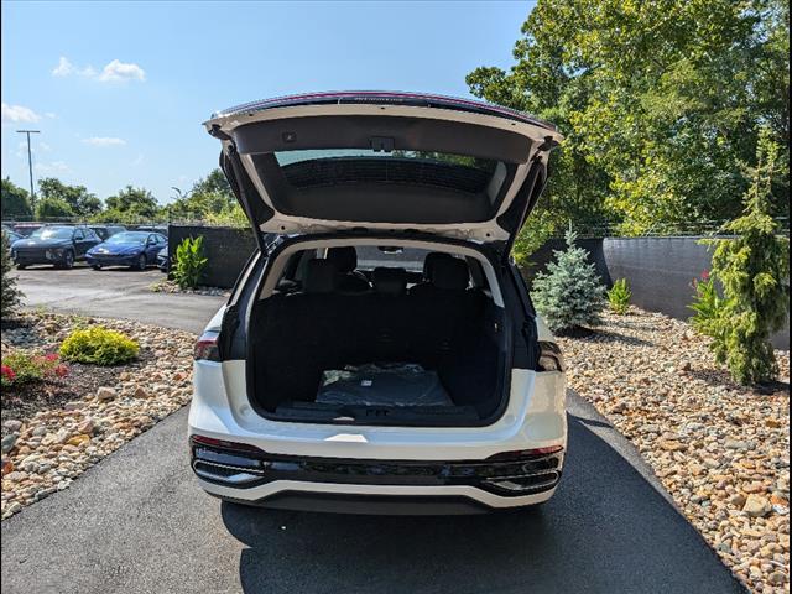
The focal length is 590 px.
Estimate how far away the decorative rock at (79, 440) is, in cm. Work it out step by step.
Edge pixels: (67, 443), (89, 437)
Physical span ≈ 16.8 cm
Span in the image = √((89 − 67)² + (443 − 437)²) = 23 px
Distance = focal length × physical span / span in the image = 590 × 16.8 / 23 = 431.0 cm
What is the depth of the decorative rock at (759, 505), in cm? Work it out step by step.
Edge pixels: (742, 508), (772, 508)
Physical span ≈ 17.3 cm
Span in the image = 772 − 742 = 30 px
Distance = focal length × physical span / span in the image = 590 × 17.3 / 30 = 340.2 cm
